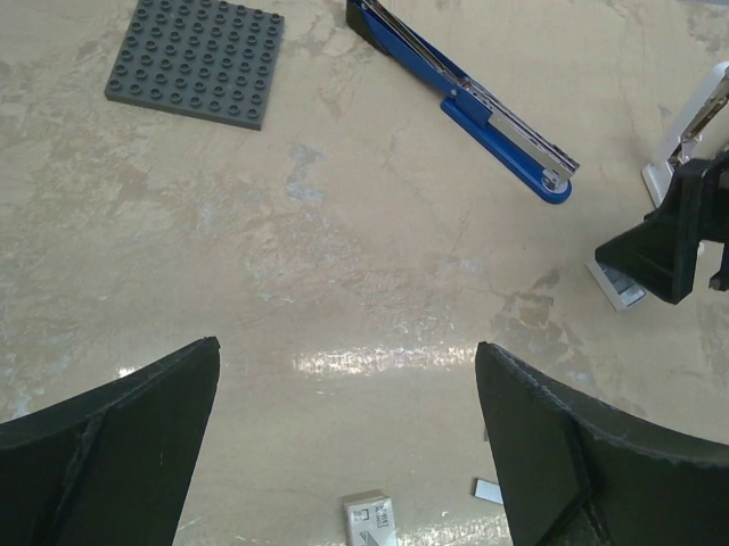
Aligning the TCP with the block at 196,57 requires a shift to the left.
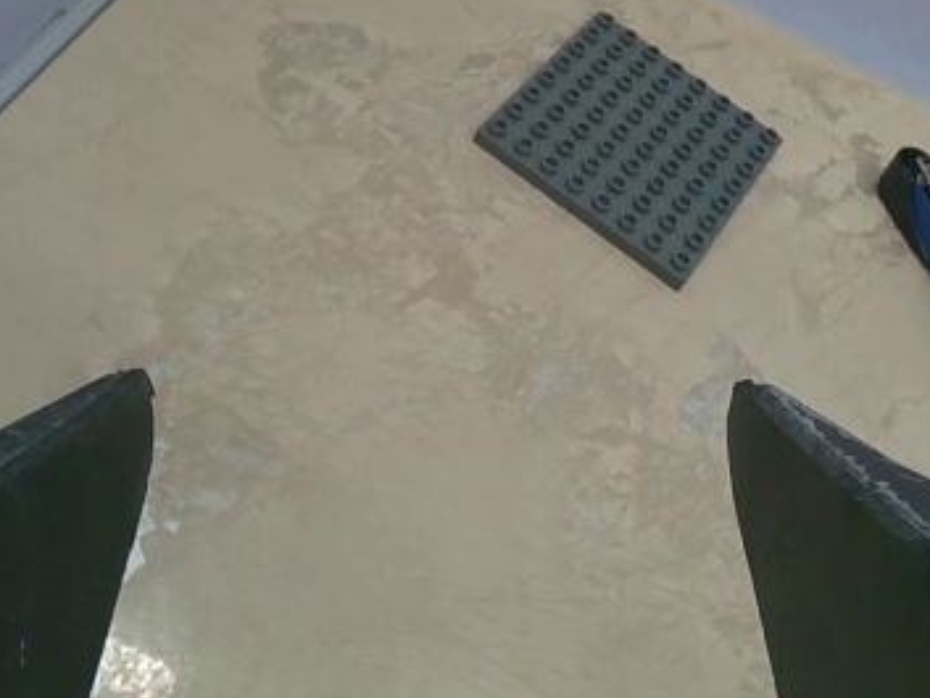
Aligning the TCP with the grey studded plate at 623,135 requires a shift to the right.
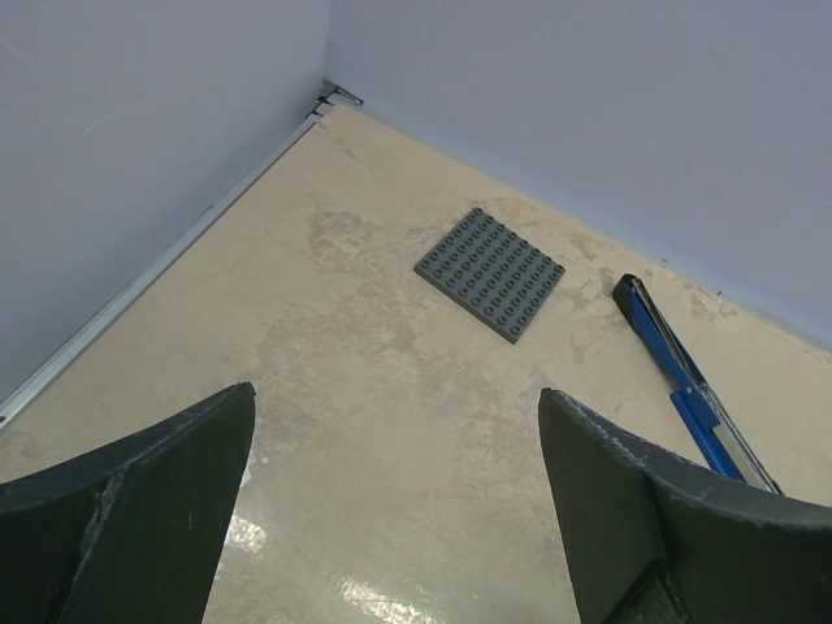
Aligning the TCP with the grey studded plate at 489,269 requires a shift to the right.
